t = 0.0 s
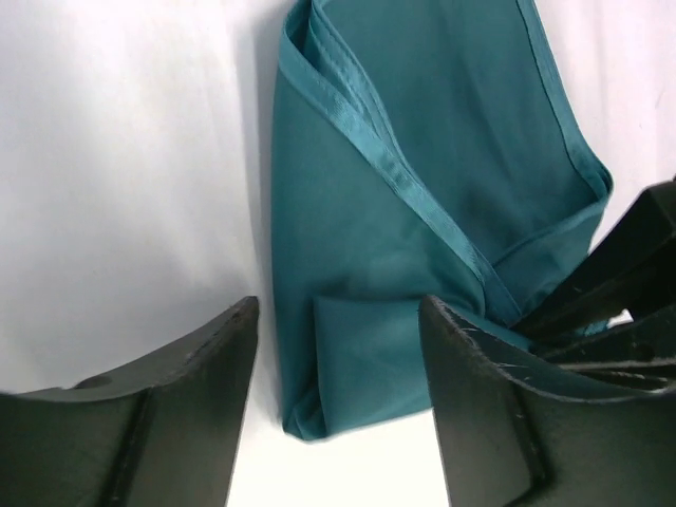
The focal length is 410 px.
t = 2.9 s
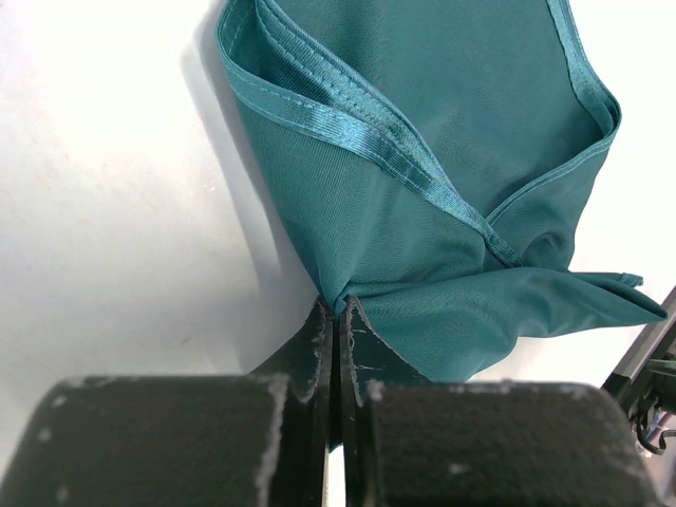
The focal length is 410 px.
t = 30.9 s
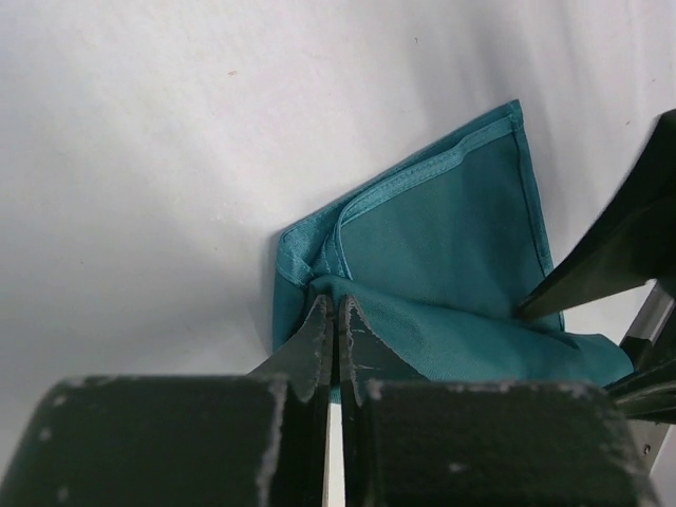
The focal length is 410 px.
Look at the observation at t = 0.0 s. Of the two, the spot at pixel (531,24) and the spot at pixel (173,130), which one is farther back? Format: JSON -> {"estimate": "spot at pixel (531,24)"}
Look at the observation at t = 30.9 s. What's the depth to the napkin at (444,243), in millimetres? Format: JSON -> {"estimate_mm": 196}
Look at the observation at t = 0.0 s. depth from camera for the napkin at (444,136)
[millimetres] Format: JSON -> {"estimate_mm": 212}
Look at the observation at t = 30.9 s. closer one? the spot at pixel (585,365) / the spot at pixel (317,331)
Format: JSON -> {"estimate": "spot at pixel (317,331)"}
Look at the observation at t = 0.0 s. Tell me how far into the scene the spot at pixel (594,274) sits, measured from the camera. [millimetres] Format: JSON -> {"estimate_mm": 187}
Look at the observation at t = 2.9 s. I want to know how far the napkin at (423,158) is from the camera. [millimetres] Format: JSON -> {"estimate_mm": 162}
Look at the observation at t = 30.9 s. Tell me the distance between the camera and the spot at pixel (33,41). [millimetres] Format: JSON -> {"estimate_mm": 102}
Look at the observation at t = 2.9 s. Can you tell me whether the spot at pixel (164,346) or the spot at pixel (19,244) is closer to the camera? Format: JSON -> {"estimate": "spot at pixel (19,244)"}
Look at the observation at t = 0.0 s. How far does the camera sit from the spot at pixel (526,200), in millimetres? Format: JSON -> {"estimate_mm": 252}
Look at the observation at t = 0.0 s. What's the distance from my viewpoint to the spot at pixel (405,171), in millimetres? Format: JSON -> {"estimate_mm": 185}
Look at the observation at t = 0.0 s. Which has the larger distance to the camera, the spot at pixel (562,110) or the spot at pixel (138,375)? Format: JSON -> {"estimate": "spot at pixel (562,110)"}
